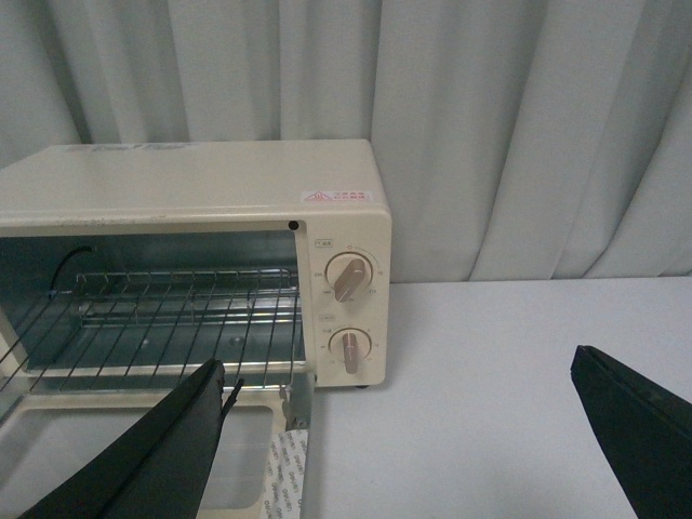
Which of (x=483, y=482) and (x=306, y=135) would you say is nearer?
(x=483, y=482)

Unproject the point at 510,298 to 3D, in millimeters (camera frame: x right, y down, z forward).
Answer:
(219, 46, 573)

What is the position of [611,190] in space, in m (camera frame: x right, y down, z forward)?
(0.323, -0.090, 0.520)

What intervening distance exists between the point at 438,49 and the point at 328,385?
0.345 meters

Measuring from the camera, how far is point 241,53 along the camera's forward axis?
0.424 metres

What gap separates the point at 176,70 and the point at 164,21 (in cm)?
4.6

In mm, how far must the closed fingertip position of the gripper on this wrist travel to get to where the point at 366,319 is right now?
262

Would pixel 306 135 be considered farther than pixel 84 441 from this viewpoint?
Yes

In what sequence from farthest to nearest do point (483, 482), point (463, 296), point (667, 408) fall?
point (463, 296) → point (483, 482) → point (667, 408)

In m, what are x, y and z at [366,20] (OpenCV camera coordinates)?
(0.019, -0.243, 0.423)

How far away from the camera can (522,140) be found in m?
0.462

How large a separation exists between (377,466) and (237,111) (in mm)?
376

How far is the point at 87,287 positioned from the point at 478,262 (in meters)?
0.476

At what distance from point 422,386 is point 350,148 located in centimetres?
25.7

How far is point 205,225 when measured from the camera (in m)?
0.306

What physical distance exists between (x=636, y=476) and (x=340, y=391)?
0.367 metres

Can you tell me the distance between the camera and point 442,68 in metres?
0.438

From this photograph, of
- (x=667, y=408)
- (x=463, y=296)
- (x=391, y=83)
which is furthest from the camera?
(x=463, y=296)

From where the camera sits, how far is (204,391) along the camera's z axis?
0.289ft

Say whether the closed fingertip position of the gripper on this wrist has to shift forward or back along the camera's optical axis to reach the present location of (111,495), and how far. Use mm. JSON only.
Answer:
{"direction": "back", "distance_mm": 39}

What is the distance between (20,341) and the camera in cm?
36.2

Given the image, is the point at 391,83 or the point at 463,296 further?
the point at 463,296

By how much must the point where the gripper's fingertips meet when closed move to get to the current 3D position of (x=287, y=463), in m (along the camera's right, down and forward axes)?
(-0.058, 0.144, 0.259)

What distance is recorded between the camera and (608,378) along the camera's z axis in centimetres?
8.7

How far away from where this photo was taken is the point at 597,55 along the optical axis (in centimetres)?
40.9

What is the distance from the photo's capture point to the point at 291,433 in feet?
1.219

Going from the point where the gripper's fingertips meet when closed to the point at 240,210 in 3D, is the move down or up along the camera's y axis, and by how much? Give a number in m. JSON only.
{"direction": "up", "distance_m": 0.062}
